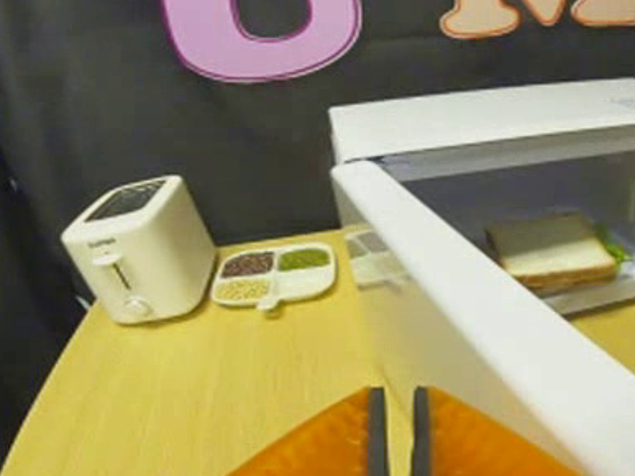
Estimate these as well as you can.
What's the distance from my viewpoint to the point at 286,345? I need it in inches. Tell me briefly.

Roughly 21.2 in.

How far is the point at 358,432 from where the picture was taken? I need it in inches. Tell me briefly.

I'd estimate 4.8 in.

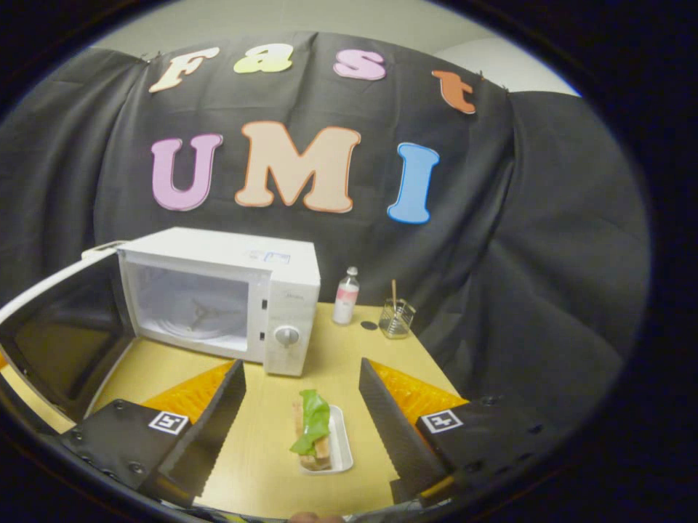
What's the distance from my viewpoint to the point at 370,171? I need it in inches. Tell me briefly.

Roughly 28.4 in.

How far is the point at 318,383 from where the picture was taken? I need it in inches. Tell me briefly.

I'd estimate 17.6 in.

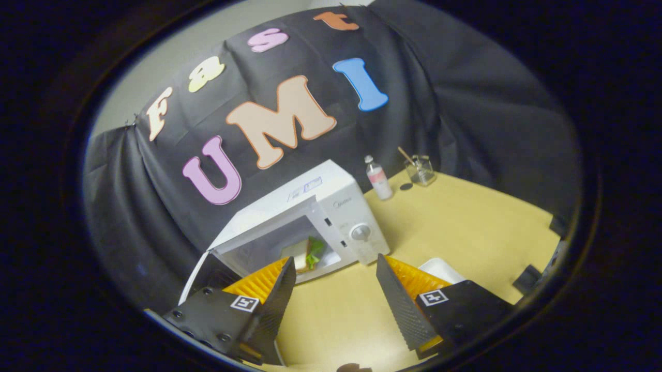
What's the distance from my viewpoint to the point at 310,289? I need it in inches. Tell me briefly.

Roughly 15.1 in.

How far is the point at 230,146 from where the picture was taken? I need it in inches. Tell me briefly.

I'd estimate 23.1 in.

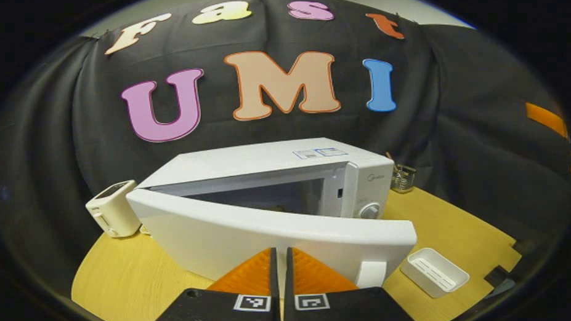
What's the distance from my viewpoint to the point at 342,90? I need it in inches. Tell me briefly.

Roughly 25.6 in.

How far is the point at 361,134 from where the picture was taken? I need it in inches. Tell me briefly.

I'd estimate 28.5 in.

